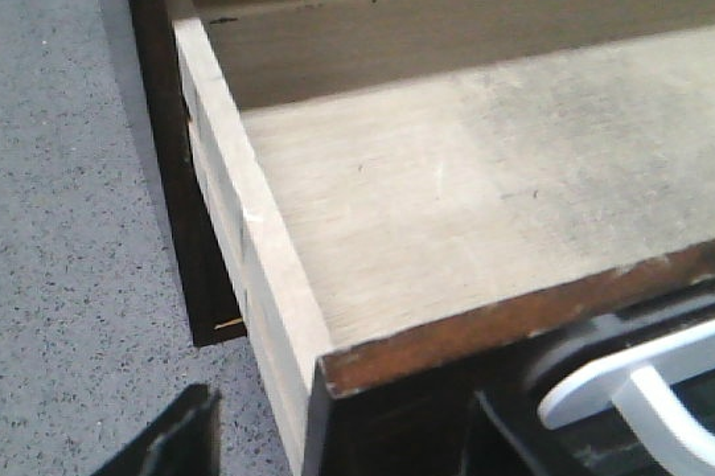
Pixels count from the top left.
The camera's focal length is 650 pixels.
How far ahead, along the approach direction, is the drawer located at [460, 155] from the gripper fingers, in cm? about 16.8cm
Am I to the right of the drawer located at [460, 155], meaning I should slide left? no
